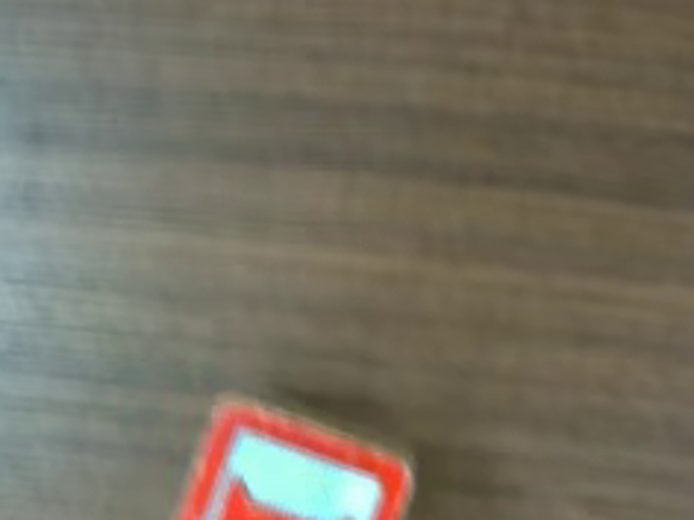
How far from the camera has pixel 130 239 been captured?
170 millimetres

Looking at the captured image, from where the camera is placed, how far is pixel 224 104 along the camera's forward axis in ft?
0.559

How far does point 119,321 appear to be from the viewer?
168mm

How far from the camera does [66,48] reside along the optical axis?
173mm

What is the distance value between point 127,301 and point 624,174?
0.089m

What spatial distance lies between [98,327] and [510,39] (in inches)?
3.46

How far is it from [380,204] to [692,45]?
0.192 ft

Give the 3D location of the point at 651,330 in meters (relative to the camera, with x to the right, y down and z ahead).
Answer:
(0.051, 0.012, 0.162)

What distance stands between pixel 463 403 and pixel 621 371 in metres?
0.027

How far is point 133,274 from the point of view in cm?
16.9

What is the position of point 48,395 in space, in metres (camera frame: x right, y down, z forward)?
(-0.054, 0.024, 0.168)

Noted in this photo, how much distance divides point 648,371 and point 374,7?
3.08 inches

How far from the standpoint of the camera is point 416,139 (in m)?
0.168

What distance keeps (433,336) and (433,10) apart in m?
0.057

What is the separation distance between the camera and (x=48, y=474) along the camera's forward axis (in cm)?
16.7

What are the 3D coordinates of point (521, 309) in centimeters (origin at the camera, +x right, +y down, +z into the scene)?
(3.0, 0.9, 16.4)

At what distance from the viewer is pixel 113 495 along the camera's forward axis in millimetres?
166

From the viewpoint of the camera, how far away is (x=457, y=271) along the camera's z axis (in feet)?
0.543
